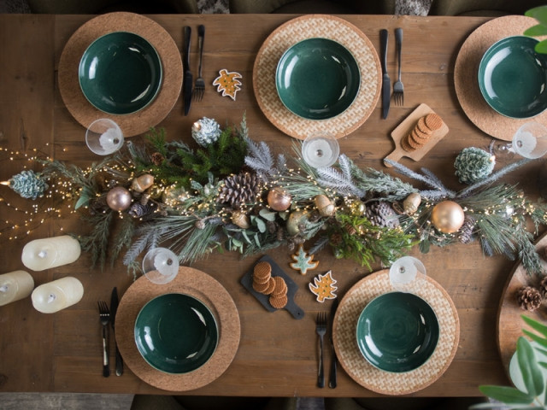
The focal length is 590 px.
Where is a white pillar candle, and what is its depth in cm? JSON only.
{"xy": [50, 252], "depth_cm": 142.3}
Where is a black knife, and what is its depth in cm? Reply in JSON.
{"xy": [385, 73], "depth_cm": 149.1}
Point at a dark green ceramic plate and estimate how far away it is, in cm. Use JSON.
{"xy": [317, 79], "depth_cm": 150.9}
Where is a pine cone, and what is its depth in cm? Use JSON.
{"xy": [239, 190], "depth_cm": 139.8}
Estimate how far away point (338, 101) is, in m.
1.51
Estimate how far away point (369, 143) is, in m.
1.51
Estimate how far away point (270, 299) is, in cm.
150.9
